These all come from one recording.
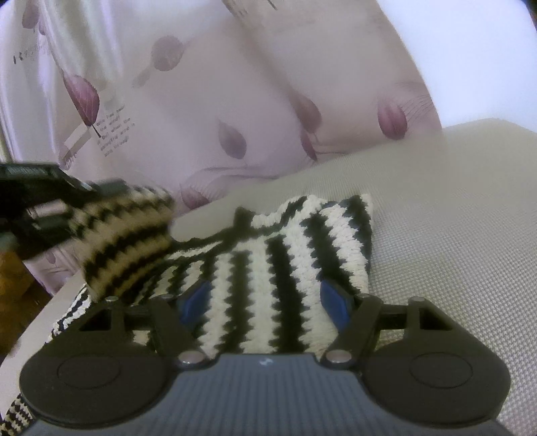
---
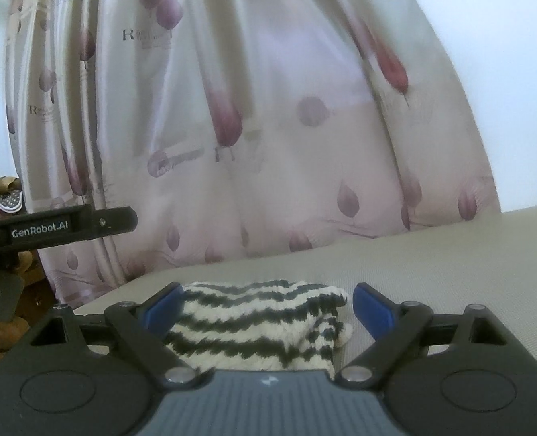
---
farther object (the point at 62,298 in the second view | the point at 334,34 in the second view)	The point at 62,298 in the second view
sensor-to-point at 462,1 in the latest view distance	0.494 meters
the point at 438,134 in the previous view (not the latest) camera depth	0.350 meters
